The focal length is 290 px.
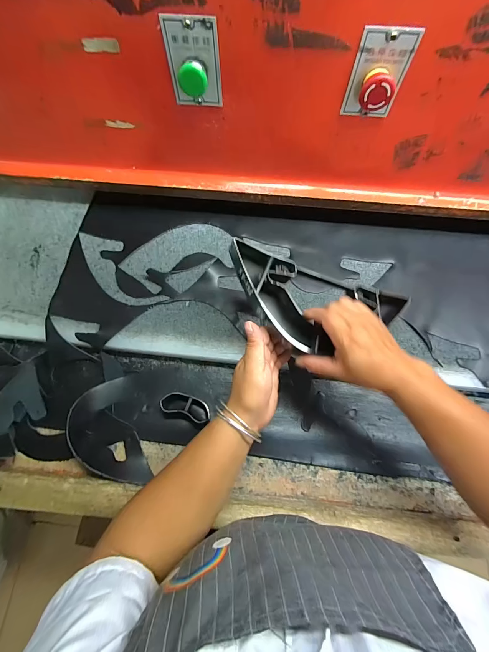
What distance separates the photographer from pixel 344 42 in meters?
0.313

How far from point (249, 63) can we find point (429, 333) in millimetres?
462

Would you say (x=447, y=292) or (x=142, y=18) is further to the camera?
(x=447, y=292)

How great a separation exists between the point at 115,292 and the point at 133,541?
0.372 metres

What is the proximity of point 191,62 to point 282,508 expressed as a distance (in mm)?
573

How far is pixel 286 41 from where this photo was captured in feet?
1.036

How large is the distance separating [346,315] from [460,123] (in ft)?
0.981

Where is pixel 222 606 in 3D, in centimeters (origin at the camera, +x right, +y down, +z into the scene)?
(-1.5, 19.2, 20.1)

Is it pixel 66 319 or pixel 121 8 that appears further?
pixel 66 319

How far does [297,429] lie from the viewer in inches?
18.73

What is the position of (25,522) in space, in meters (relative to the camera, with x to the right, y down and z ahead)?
(-0.884, 0.791, 1.183)

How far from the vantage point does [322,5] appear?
0.288m

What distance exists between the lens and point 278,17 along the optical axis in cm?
29.9

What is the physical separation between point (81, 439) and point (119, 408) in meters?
0.068

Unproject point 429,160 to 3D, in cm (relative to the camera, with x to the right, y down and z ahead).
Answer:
(27.7, -24.7, 43.8)

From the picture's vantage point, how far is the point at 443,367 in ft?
1.564

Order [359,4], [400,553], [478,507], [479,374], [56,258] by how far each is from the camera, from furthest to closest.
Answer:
[56,258], [479,374], [478,507], [359,4], [400,553]

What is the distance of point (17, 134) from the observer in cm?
47.5

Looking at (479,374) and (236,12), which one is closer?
(236,12)

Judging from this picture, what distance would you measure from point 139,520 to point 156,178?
504mm

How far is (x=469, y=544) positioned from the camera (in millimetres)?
392

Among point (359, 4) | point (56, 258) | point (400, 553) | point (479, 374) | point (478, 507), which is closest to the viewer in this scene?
point (400, 553)

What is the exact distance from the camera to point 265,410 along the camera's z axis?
350 millimetres
